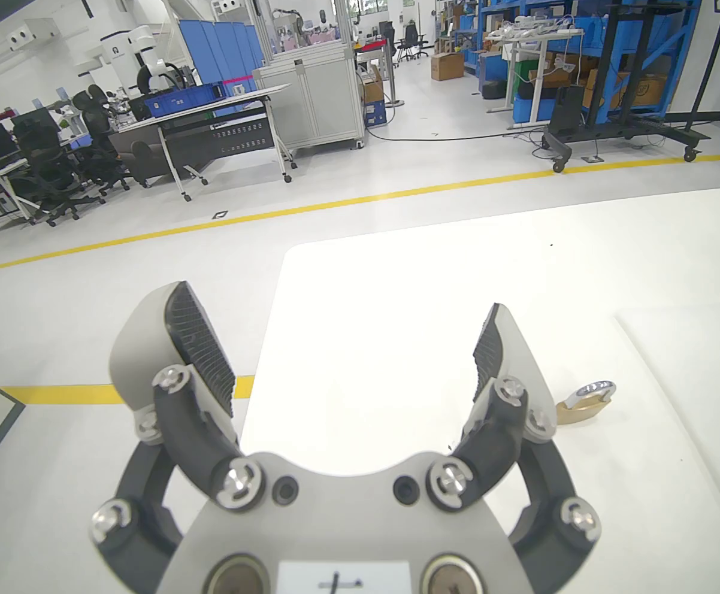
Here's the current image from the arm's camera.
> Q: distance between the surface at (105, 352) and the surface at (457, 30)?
About 6.90 m.
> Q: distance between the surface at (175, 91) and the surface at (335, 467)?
About 3.54 m.
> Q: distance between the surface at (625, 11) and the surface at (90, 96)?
About 5.80 m.
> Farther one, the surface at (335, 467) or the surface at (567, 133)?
Looks like the surface at (567, 133).
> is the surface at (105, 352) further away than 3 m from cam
No
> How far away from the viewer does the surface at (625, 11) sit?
1.46 m.
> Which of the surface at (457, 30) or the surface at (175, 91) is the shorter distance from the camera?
The surface at (175, 91), it seems.
